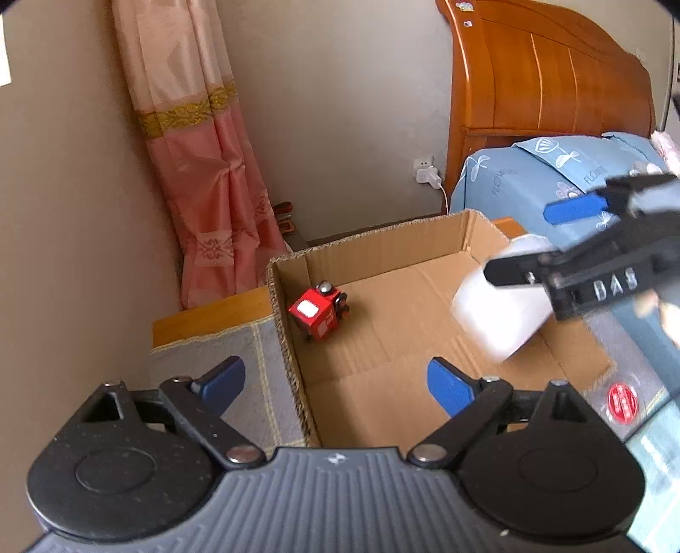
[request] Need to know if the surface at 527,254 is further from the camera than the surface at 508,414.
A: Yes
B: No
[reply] A
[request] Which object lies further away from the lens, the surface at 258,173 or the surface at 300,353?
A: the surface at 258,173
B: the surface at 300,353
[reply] A
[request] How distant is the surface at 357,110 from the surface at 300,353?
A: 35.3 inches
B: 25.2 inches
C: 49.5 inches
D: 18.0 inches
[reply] A
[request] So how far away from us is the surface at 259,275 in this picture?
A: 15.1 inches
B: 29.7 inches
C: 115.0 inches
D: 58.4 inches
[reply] B
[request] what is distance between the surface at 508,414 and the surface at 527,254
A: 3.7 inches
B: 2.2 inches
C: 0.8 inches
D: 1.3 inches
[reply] A
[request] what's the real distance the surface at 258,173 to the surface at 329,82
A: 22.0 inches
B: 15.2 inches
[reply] B
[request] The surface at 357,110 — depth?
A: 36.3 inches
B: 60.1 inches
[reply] A
